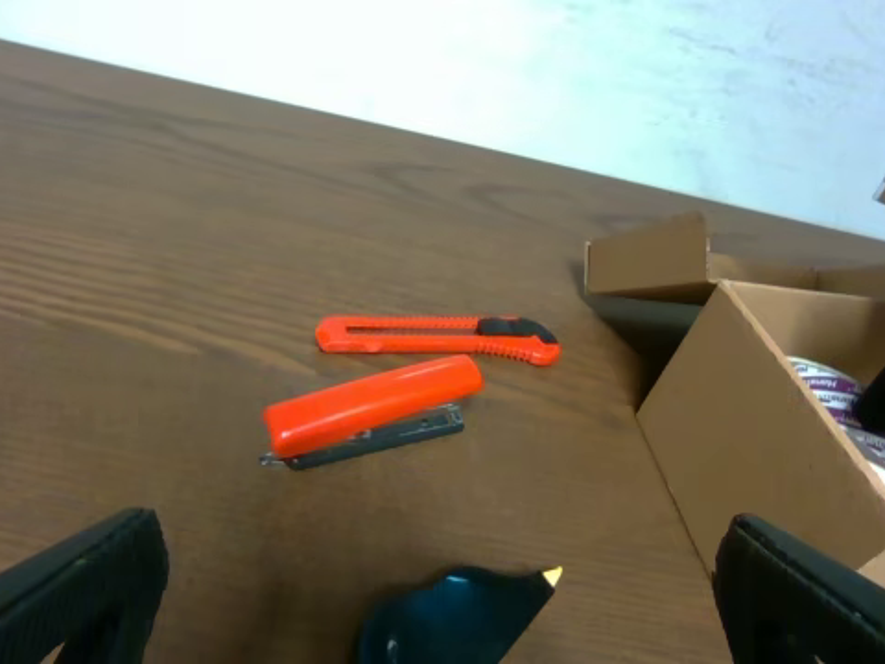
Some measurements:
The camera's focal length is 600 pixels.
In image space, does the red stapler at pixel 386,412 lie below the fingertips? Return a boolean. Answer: False
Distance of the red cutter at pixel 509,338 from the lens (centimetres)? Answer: 36.1
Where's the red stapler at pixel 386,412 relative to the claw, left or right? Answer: left
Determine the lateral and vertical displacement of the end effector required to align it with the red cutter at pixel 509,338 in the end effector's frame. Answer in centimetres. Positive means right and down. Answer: [4.3, 9.0]
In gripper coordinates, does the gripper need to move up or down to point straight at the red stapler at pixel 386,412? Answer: down
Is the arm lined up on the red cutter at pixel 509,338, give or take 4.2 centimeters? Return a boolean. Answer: False
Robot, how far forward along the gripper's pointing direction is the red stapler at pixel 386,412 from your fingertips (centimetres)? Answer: 15.8
